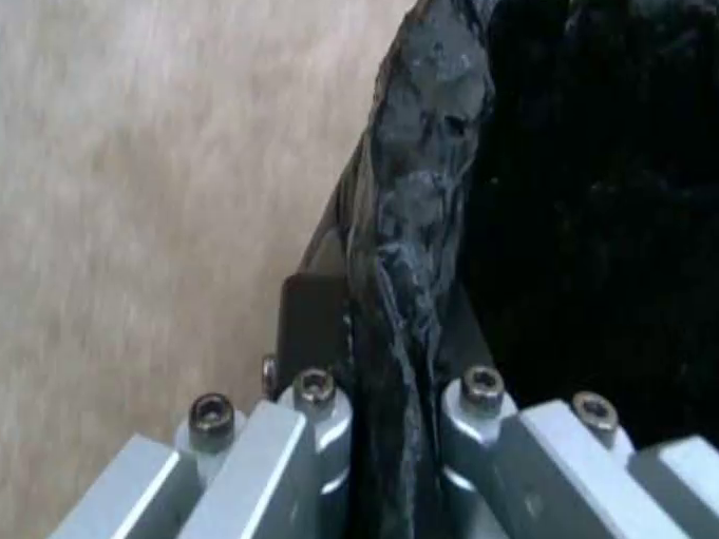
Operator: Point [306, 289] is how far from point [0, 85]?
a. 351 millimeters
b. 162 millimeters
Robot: a.
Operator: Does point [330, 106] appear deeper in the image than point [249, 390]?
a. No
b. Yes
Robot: b.
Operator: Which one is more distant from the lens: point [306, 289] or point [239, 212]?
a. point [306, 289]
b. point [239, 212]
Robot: b.
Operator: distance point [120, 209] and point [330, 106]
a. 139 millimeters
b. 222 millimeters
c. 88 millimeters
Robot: b.
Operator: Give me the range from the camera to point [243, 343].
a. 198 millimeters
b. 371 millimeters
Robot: b.
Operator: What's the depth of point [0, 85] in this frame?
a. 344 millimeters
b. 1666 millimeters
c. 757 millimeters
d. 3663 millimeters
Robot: a.
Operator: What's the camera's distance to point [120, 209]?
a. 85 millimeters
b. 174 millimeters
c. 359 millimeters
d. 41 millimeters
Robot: c.
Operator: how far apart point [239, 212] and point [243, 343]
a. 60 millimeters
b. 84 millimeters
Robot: b.
